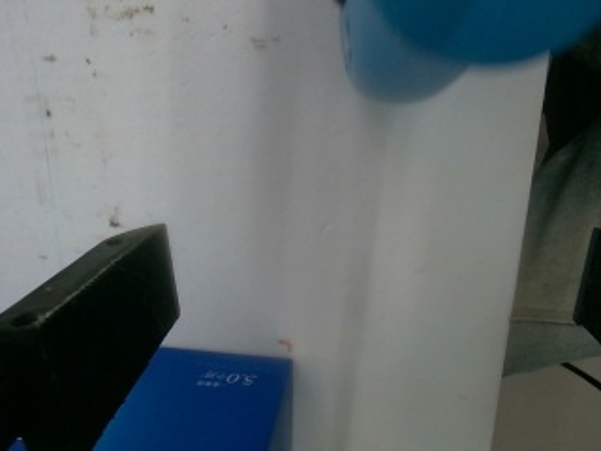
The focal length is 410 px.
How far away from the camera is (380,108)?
0.761ft

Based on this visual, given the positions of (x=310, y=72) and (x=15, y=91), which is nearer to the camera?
(x=310, y=72)

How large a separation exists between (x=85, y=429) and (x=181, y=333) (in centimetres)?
22.4

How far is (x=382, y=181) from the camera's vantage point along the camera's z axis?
0.792ft

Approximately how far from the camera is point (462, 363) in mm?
261

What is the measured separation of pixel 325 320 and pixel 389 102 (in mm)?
142

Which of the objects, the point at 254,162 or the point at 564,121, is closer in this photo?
the point at 254,162

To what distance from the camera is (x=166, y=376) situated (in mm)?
254

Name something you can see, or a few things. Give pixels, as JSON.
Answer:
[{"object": "bottle", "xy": [444, 47]}]

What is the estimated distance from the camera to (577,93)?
15.85 inches

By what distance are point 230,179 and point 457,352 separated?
0.18 metres

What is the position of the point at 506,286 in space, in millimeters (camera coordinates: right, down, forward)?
(129, 38, 246)

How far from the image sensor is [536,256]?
357mm

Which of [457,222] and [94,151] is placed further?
[94,151]

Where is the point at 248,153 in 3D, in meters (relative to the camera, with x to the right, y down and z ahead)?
(-0.031, -0.043, 0.249)

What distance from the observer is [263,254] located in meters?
0.26

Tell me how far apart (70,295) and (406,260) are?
211 millimetres

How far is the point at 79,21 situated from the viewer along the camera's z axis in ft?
0.80
